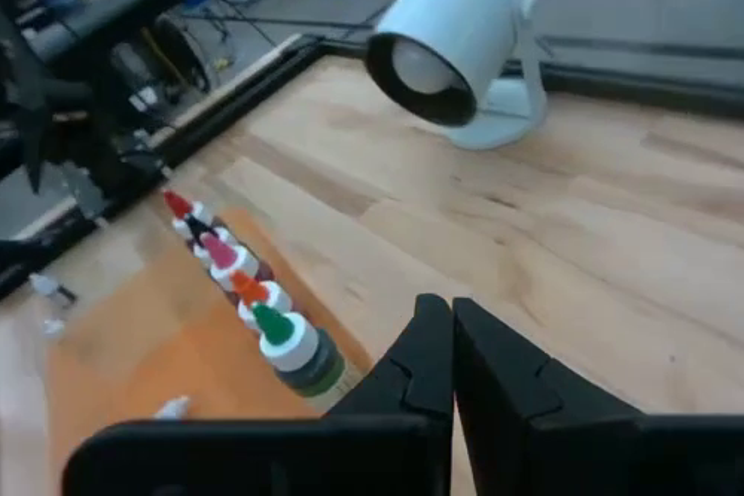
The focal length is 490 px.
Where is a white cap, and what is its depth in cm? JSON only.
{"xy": [290, 355], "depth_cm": 24.1}
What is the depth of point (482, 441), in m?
0.078
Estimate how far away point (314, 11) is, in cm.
400.5
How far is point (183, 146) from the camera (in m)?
0.702
